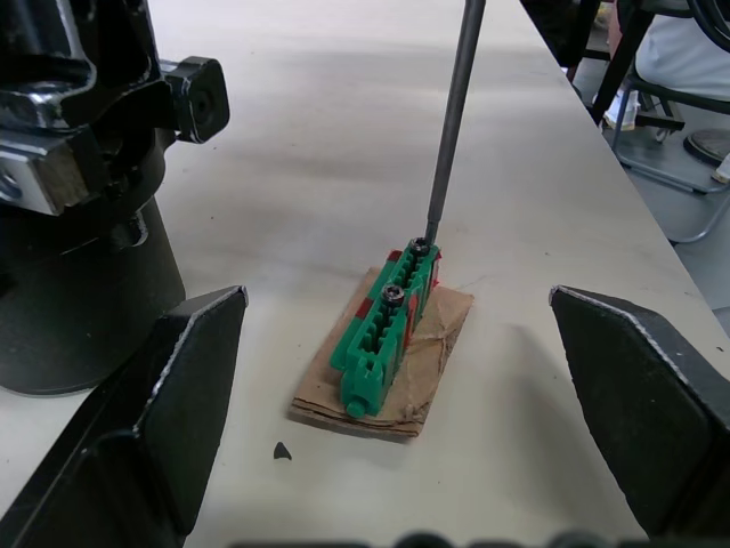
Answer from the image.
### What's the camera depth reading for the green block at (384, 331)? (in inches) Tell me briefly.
The depth is 3.7 inches.

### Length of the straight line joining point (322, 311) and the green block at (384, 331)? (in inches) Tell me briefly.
It comes to 1.2 inches.

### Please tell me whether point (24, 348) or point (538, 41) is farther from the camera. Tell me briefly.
Probably point (538, 41).

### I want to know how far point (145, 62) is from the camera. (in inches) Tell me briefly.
I'd say 2.7 inches.

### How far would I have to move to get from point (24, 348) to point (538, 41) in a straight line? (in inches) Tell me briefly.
Just about 13.6 inches.

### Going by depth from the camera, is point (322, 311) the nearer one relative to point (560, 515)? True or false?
False.

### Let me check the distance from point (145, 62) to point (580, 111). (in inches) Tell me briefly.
8.6 inches

